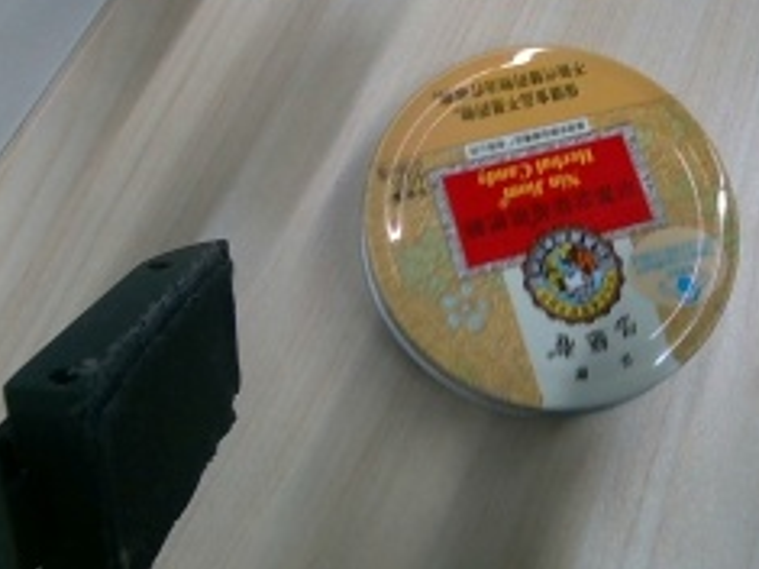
[request] depth from camera for the tin near (550, 224)
(in millimeters) A rough figure will do. Digits only.
[reply] 127
[request] teleop here, will the tin near (550, 224) fit between the pads at 120 millimeters open? (yes/no)
[reply] Yes
